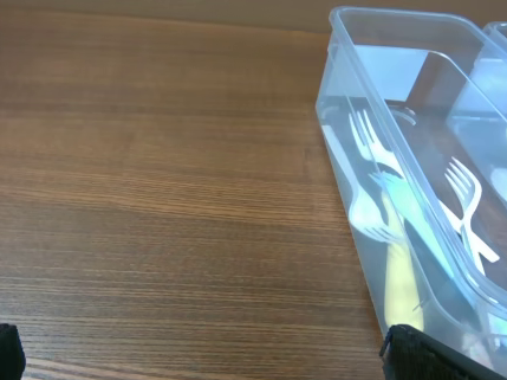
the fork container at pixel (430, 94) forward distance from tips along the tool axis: 34.6 centimetres
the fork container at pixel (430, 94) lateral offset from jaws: right 23.9 centimetres
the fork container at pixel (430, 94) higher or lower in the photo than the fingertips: higher
